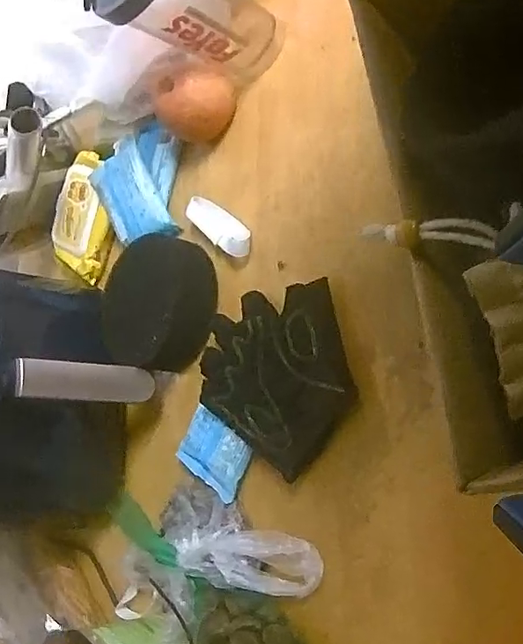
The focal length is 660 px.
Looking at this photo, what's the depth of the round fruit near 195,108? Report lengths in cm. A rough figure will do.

59

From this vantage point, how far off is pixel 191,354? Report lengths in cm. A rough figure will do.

59

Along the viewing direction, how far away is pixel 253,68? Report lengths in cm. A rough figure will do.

59

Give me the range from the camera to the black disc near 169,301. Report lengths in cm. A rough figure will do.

56

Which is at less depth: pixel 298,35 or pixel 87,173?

pixel 298,35

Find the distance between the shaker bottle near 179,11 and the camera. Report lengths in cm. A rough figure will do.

51

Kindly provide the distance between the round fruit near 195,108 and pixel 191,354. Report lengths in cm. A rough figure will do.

23

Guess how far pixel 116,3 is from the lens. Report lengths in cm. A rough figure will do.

48

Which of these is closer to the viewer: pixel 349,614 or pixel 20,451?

pixel 349,614

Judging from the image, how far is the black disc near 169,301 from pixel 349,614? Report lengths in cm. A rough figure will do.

30

